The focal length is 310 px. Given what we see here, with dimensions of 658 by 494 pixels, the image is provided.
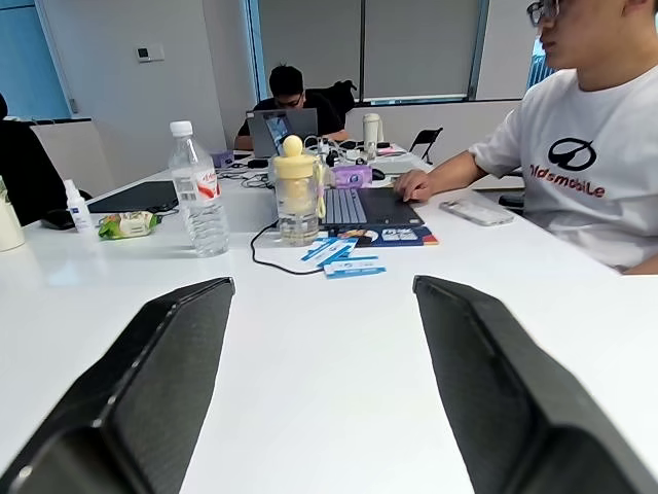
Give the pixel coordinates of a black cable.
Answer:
(270, 265)

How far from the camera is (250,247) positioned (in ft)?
2.06

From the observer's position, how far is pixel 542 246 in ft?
1.97

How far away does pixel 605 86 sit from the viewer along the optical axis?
59.5cm

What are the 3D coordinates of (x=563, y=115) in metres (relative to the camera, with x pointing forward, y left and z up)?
(0.679, -0.514, 0.323)

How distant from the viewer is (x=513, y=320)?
0.07m

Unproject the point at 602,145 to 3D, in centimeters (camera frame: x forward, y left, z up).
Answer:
(60.7, -53.8, 23.2)

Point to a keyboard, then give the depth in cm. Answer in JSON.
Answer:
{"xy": [354, 207], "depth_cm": 82.8}

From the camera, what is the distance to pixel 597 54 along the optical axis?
1.851ft

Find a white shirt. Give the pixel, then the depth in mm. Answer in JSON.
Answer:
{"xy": [587, 175], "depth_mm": 646}

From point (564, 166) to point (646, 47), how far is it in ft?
0.77

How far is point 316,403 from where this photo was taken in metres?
0.29

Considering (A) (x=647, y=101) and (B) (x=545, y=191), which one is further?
(B) (x=545, y=191)

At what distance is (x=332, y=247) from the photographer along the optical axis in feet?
1.98

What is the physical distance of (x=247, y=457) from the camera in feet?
0.81

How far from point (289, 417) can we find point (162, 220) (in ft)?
2.23

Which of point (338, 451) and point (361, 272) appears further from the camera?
point (361, 272)

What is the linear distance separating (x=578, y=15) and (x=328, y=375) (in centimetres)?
74.9

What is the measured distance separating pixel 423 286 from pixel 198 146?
542 mm

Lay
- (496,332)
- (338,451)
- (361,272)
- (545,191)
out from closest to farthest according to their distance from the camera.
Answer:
(496,332) < (338,451) < (361,272) < (545,191)
